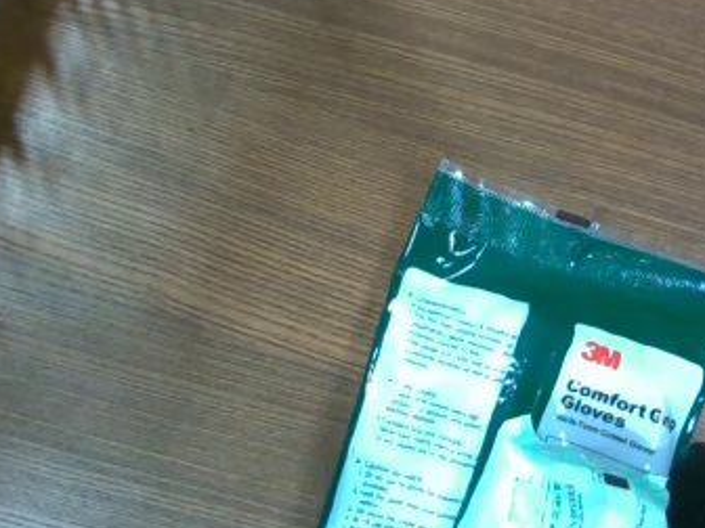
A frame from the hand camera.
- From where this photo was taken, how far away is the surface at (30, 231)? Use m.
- around 0.271 m
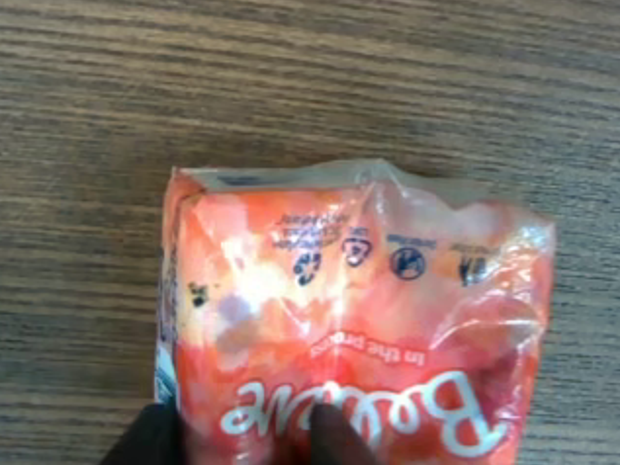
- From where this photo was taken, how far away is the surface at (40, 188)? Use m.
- around 0.097 m
